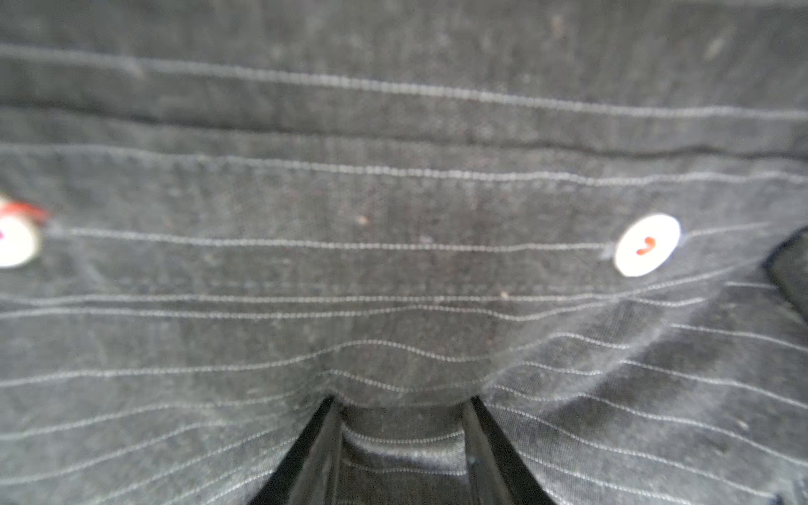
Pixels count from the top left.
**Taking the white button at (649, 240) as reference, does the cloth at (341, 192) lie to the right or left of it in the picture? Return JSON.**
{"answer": "left"}

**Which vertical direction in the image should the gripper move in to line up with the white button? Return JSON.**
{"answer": "up"}

